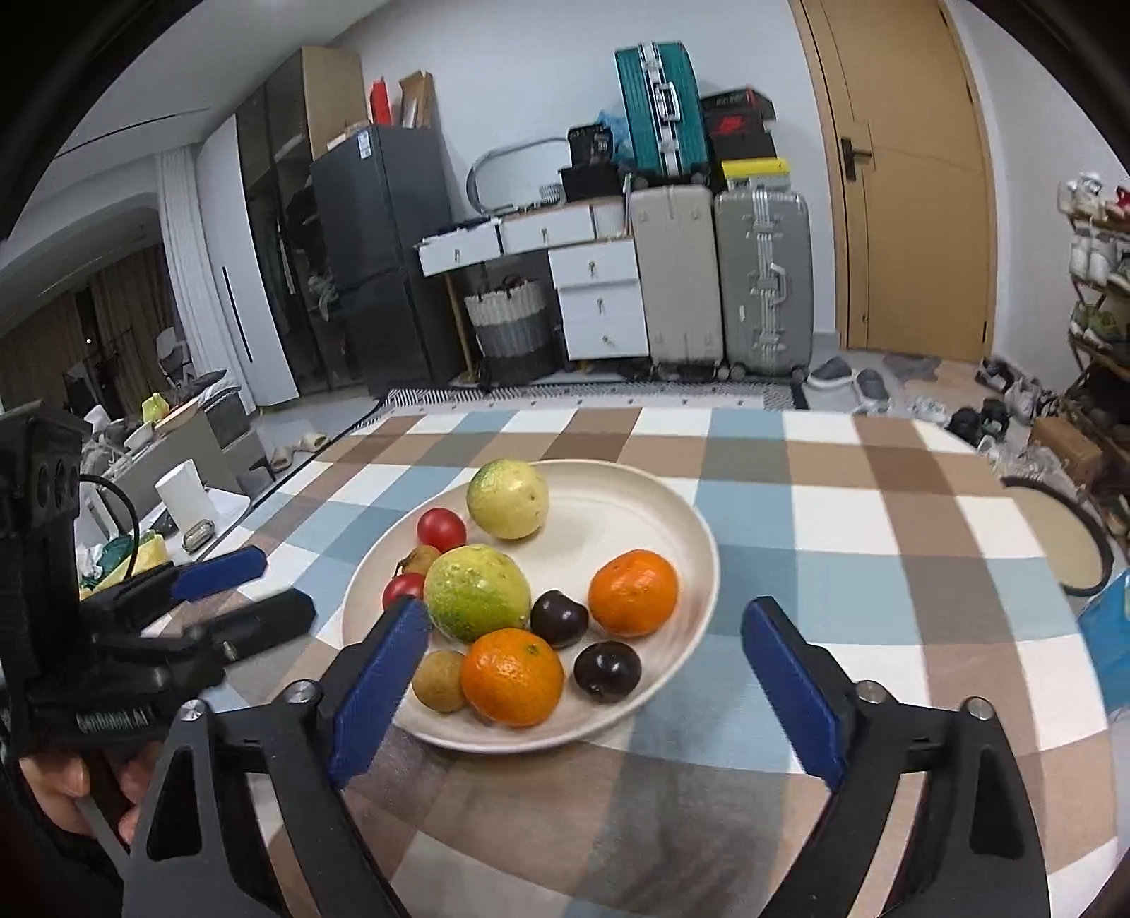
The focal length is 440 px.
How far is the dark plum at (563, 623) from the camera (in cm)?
19.4
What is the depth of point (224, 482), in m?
0.998
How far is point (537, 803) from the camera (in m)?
0.133
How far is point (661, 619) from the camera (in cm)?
17.7
